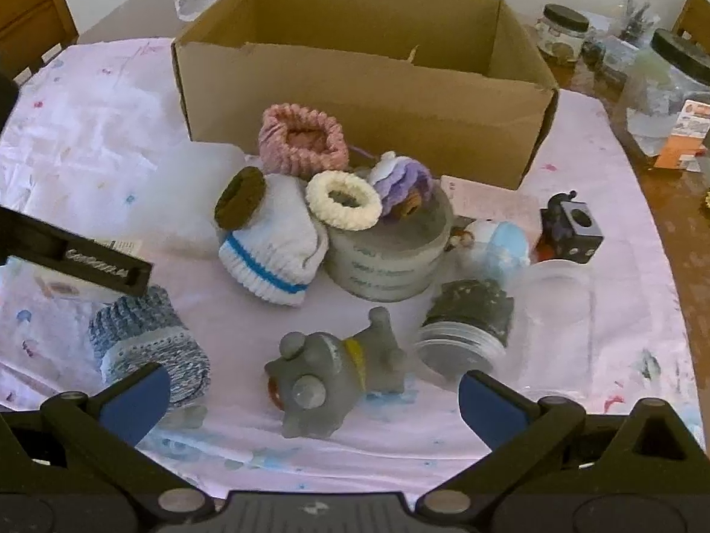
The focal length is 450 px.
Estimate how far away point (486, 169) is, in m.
0.34
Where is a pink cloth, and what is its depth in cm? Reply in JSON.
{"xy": [302, 141], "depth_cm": 29.0}
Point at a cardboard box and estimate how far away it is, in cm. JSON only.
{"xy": [426, 73], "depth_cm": 28.2}
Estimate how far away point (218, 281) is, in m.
0.29
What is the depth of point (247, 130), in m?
0.36
